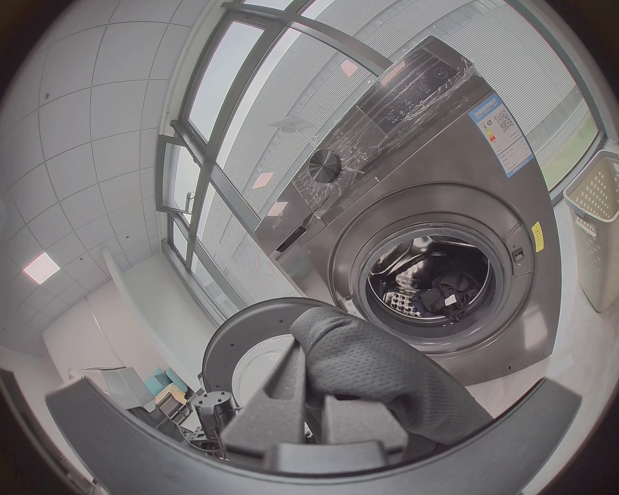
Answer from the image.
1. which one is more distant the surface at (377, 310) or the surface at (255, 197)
the surface at (255, 197)
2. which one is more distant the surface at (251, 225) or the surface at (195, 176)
the surface at (195, 176)
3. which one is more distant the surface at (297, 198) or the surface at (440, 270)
the surface at (440, 270)
